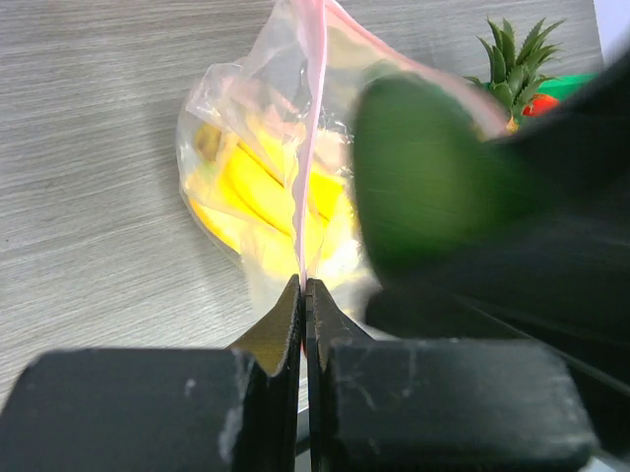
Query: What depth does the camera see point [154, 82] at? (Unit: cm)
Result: About 33.1 centimeters
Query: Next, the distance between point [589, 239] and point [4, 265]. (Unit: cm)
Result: About 36.2 centimeters
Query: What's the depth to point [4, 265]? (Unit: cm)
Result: About 29.0 centimeters
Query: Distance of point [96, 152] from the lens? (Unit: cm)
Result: About 31.4 centimeters
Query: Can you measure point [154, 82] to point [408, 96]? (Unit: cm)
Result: About 29.3 centimeters
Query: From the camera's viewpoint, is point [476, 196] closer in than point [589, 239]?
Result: Nope
